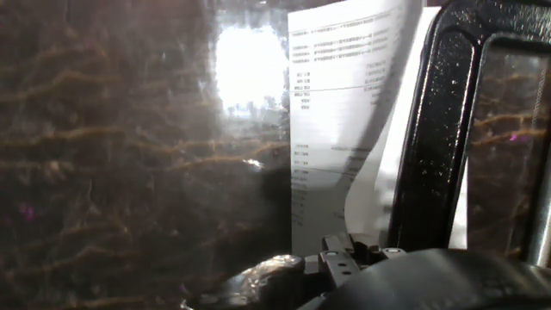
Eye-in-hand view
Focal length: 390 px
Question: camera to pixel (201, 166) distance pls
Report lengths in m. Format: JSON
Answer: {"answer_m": 0.324}

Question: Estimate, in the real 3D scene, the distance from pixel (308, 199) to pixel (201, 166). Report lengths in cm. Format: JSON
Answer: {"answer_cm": 9.4}

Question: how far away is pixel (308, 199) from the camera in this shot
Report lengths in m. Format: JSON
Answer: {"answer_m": 0.326}

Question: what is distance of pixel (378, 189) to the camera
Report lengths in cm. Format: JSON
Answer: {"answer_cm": 32.1}

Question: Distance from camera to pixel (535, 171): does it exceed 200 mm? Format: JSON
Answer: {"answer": true}

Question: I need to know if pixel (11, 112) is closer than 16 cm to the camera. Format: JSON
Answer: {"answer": false}

